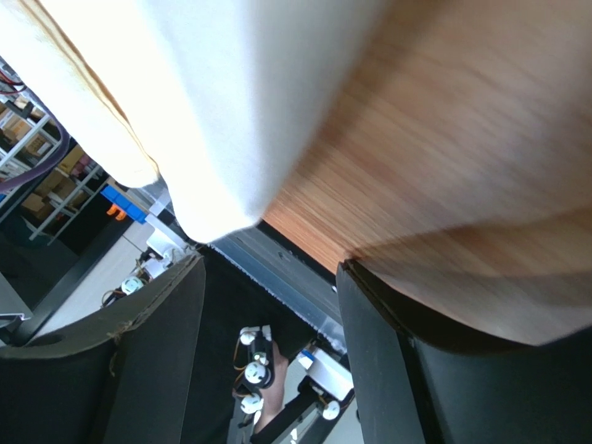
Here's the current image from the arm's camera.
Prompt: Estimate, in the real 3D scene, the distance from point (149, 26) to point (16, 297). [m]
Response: 0.875

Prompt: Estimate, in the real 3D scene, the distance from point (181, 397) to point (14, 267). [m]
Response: 4.790

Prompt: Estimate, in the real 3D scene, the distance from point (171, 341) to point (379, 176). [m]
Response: 0.069

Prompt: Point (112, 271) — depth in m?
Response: 3.837

